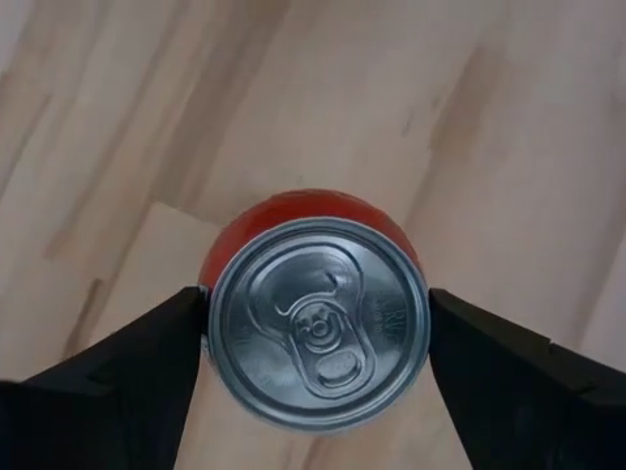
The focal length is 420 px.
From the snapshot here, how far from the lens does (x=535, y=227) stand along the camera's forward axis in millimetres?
269

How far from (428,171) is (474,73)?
6.7cm

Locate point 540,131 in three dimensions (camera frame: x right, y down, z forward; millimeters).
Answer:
(140, -64, 270)

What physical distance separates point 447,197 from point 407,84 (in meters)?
0.071

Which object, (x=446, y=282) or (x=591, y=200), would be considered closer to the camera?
(x=446, y=282)

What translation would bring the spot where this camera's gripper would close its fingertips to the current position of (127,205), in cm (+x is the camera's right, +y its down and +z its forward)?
(-10.2, -3.6, 10.8)

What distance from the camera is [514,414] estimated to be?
75 millimetres

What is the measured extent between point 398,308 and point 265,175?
0.150m

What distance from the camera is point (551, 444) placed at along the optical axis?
0.067 m

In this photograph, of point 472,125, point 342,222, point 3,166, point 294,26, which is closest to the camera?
point 342,222

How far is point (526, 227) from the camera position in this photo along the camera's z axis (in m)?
0.268

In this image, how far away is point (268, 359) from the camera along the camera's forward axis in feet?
0.322

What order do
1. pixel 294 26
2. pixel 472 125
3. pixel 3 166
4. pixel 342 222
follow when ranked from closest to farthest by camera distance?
pixel 342 222 < pixel 3 166 < pixel 294 26 < pixel 472 125

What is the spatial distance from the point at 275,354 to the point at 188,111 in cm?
16.9

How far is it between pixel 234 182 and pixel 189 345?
0.154m

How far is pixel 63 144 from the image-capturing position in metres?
0.212

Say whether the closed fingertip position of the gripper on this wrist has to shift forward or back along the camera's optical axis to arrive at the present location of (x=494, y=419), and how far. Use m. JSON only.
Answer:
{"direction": "back", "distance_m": 0.030}

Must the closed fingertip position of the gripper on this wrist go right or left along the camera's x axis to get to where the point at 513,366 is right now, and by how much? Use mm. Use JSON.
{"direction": "right", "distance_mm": 32}

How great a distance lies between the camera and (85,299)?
8.40 inches

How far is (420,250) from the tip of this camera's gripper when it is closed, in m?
0.156

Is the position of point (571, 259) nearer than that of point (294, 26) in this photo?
No

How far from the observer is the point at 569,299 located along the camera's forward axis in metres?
0.274

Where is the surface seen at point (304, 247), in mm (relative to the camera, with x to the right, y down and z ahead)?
(-2, 3, 97)

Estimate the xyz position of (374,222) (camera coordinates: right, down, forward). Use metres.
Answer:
(0.014, -0.003, 0.101)

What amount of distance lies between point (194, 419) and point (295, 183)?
141 mm

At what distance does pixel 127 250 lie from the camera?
21.8cm

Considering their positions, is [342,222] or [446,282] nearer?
[342,222]
